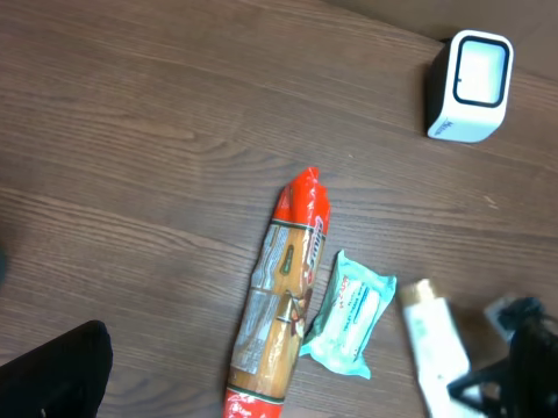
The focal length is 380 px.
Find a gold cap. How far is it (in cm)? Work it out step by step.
Pixel: (416, 292)
Endpoints: (401, 299), (432, 287)
Apparent size = √((432 - 401)² + (299 - 287)²) = 33 px
Actual size ≈ 4.0 cm
Depth = focal length × actual size / apparent size = 380 × 4.0 / 33 = 46.1 cm
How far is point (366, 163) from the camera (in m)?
0.51
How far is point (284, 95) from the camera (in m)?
0.50
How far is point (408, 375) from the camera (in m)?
0.45
